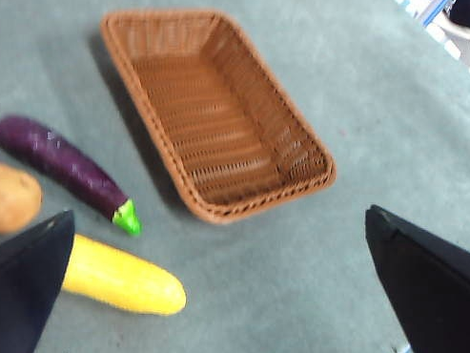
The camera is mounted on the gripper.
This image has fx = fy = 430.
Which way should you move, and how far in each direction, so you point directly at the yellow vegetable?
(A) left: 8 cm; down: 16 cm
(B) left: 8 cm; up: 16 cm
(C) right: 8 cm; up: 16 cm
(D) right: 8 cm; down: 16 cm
A
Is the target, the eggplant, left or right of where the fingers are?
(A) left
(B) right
A
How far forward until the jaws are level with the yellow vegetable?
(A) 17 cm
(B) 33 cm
A
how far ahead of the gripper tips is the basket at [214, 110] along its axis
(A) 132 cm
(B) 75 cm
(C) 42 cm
C
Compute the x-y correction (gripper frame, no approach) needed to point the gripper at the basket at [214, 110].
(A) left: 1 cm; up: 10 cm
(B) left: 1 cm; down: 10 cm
B
